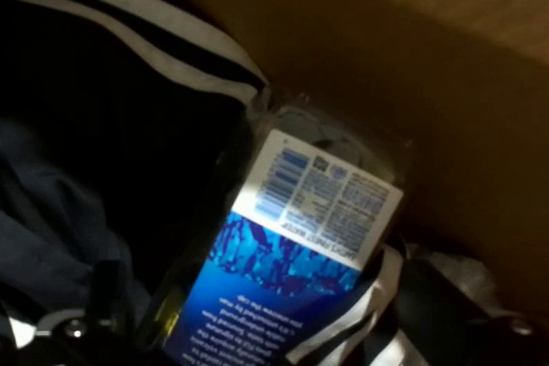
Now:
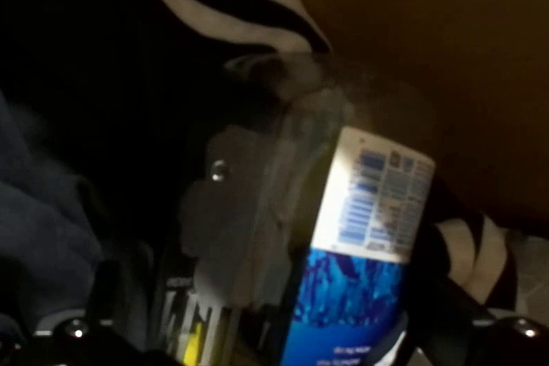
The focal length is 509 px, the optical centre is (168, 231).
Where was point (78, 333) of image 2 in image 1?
on the gripper
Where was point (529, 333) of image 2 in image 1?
on the gripper
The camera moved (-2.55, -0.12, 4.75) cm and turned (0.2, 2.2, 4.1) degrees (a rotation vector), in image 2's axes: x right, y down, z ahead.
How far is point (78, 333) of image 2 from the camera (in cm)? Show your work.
Match in image 1: it moves with the camera, so can't triangulate
Depth ≈ 11.3 cm
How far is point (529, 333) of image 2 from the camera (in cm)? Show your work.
Match in image 1: it moves with the camera, so can't triangulate
Depth ≈ 11.4 cm
